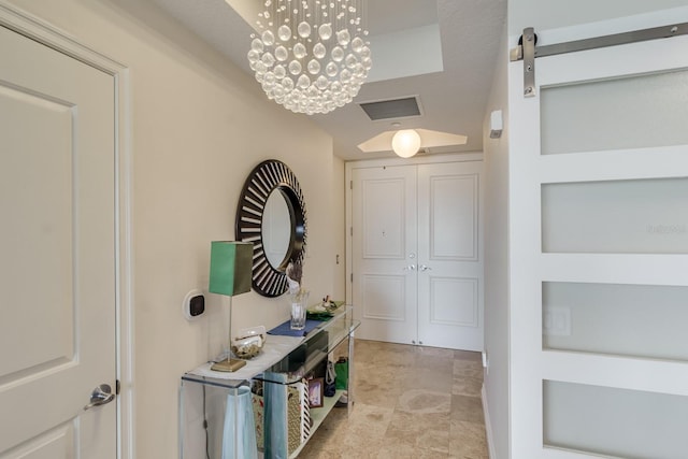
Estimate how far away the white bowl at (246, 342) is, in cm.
172.9
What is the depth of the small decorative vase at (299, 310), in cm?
220.9
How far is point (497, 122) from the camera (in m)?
1.68
